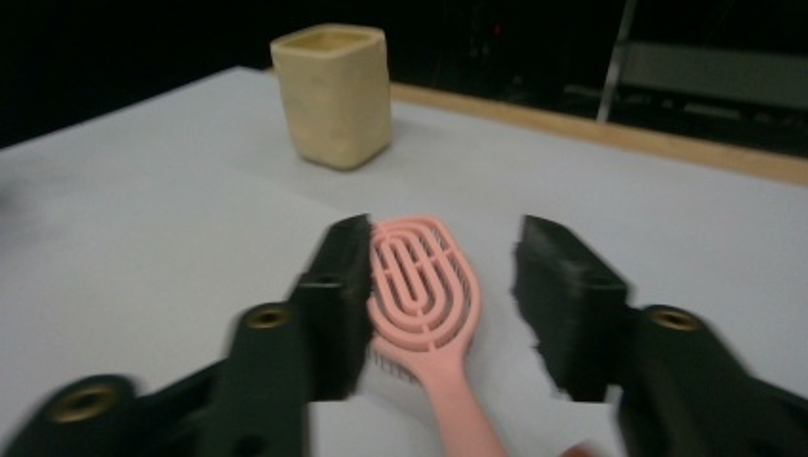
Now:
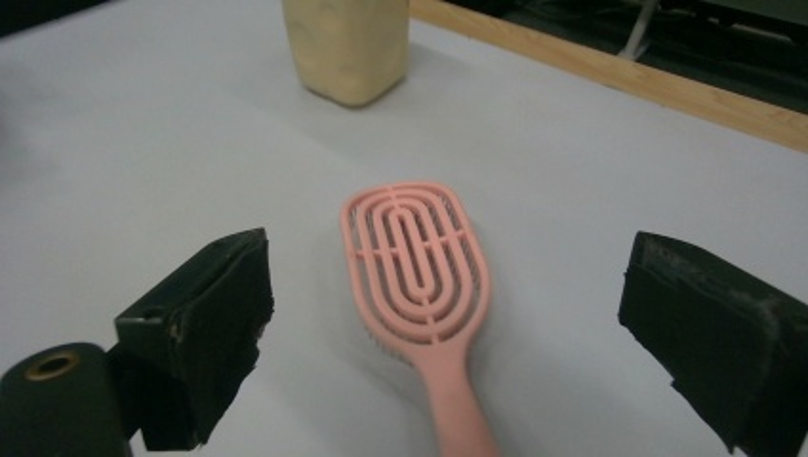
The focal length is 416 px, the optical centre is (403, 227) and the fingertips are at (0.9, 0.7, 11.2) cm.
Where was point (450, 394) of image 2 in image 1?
[450, 393]
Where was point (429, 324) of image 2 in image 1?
[425, 332]
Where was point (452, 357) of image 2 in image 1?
[449, 361]
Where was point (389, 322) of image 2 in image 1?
[388, 334]
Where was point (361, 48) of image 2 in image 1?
[349, 115]
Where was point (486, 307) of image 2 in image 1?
[478, 316]
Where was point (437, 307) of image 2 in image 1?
[431, 317]
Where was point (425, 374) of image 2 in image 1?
[425, 378]
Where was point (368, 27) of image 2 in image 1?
[355, 97]
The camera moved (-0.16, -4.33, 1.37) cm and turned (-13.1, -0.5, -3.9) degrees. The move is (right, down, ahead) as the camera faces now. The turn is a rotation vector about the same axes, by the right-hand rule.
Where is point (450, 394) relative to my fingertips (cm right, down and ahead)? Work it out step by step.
Match in image 1: (450, 393)
Lens distortion: small
Without the rotation = (450, 393) rotated by (13.1, 0.5, 3.9) degrees = (443, 293)
Disparity in y = 293 - 394 = -101 px
Pixels from centre = 293 - 227 = 66 px
Depth = (focal length × move down - pixels from centre × move ahead) / disparity = (416 × (-4.33) - 66 × 1.37) / (-101) = (-1801.28 - 90.42) / (-101) = -1891.7 / (-101) = 18.7 cm
Right of the camera = (x - centre x) × depth / focal length = (450 - 403) × 18.7 / 416 = 2.1 cm
Down from the camera = (y - centre y) × depth / focal length = (394 - 227) × 18.7 / 416 = 7.5 cm
Offset = (right, down, depth) - fingertips = (2.1, 7.5, 18.7) - (0.9, 0.7, 11.2) = (1.2, 6.8, 7.5) cm
Between the fingers? no
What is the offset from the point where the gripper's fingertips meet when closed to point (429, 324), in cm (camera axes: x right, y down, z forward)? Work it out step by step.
Match in image 1: (425, 332)
Lens distortion: small
Without the rotation = (425, 332) rotated by (13.1, 0.5, 3.9) degrees = (424, 236)
Disparity in y = 236 - 324 = -88 px
Pixels from centre = 236 - 227 = 9 px
Depth = (focal length × move down - pixels from centre × move ahead) / disparity = (416 × (-4.33) - 9 × 1.37) / (-88) = (-1801.28 - 12.33) / (-88) = -1813.61 / (-88) = 20.6 cm
Right of the camera = (x - centre x) × depth / focal length = (429 - 403) × 20.6 / 416 = 1.3 cm
Down from the camera = (y - centre y) × depth / focal length = (324 - 227) × 20.6 / 416 = 4.8 cm
Offset = (right, down, depth) - fingertips = (1.3, 4.8, 20.6) - (0.9, 0.7, 11.2) = (0.4, 4.1, 9.4) cm
Between the fingers? no
